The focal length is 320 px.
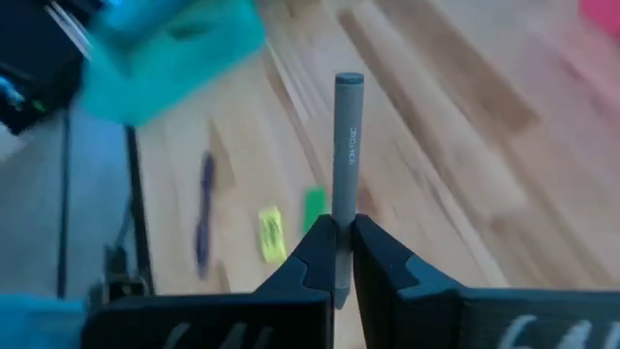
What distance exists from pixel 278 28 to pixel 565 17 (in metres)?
0.296

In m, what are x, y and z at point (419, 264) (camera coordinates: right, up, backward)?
(0.024, -0.020, -0.071)

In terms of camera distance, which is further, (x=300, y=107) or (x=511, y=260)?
(x=300, y=107)

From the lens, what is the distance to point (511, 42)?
0.893 feet

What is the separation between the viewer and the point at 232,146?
0.362 m

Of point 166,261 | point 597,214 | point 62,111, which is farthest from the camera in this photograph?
point 62,111

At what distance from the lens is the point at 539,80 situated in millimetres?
252

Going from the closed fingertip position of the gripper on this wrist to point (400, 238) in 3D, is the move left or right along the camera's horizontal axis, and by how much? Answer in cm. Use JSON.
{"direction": "right", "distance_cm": 5.8}

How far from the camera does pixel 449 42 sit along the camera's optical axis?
0.970 feet

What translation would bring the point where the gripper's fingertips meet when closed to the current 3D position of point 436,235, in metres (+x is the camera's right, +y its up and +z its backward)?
(0.083, -0.028, -0.135)

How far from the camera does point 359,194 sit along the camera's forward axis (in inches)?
11.04

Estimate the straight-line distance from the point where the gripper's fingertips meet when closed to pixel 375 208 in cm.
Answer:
16.7

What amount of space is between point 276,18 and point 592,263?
1.322 ft

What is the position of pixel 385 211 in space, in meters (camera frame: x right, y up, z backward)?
(0.059, -0.031, -0.267)

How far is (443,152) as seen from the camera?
264 mm

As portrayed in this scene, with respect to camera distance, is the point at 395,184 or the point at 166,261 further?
the point at 166,261

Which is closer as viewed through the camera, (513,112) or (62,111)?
(513,112)

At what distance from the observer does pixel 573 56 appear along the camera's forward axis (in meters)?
0.248

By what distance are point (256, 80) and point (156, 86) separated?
139 millimetres

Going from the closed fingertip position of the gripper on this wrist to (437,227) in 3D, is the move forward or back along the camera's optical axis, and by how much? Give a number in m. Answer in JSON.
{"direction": "forward", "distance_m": 0.137}

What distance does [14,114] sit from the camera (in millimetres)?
577

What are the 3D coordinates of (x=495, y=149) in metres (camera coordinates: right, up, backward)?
(0.142, 0.020, -0.248)

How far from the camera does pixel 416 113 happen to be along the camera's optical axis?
285mm

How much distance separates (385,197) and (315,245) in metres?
0.200

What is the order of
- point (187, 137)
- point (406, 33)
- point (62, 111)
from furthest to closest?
1. point (62, 111)
2. point (187, 137)
3. point (406, 33)

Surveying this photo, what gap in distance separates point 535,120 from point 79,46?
57.5 centimetres

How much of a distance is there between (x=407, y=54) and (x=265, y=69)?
168 millimetres
